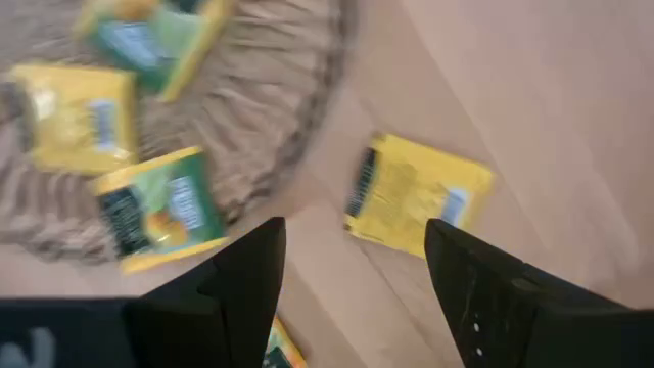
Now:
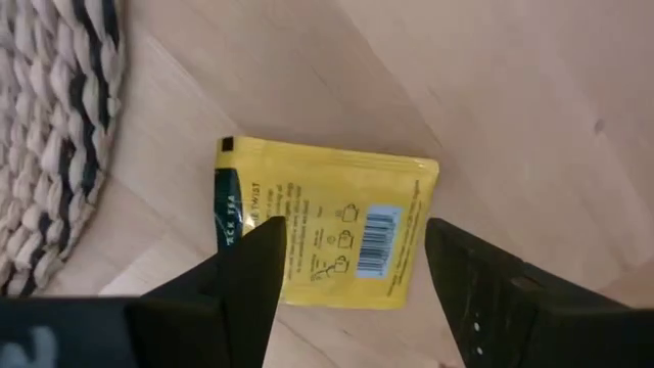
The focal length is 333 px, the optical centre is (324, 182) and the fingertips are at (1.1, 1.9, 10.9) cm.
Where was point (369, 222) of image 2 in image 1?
[448, 198]
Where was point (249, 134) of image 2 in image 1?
[392, 134]
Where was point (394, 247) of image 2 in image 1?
[460, 218]
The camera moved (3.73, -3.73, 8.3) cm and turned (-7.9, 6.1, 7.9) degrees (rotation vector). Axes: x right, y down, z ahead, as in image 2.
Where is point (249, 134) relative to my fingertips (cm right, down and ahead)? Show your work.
In image 1: (392, 134)
Lens distortion: small
Corrected for the turn = (392, 134) rotated by (7.9, -6.1, -7.9) degrees = (347, 80)
Shift in x = 347 - 249 = 98 px
Pixels from centre = 347 - 324 = 23 px
Depth = (focal length * move right - pixels from centre * move ahead) / shift = (333 * 3.73 - 23 * 8.3) / 98 = (1242.09 - 190.9) / 98 = 1051.19 / 98 = 10.7 cm
Right of the camera = (x - centre x) * depth / focal length = (249 - 324) * 10.7 / 333 = -2.4 cm
Down from the camera = (y - centre y) * depth / focal length = (134 - 182) * 10.7 / 333 = -1.5 cm
Offset = (right, down, depth) - fingertips = (-2.4, -1.5, 10.7) - (1.1, 1.9, 10.9) = (-3.5, -3.4, -0.2) cm
Would closing now pinch that exact spot? no
